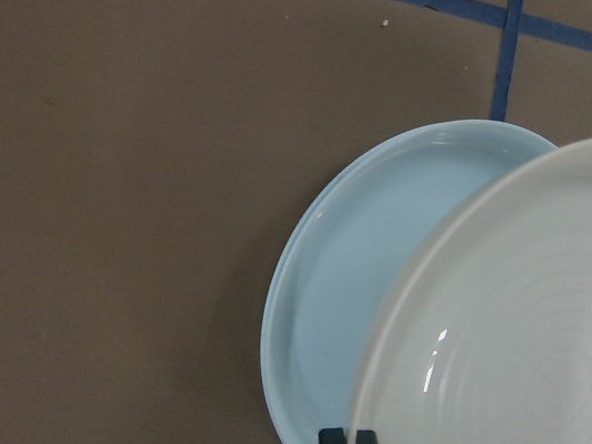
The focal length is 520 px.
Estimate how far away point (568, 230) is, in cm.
18.0
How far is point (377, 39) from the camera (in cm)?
23.3
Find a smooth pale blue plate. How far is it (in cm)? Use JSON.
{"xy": [344, 281], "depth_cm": 23.6}
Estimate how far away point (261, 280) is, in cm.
22.6
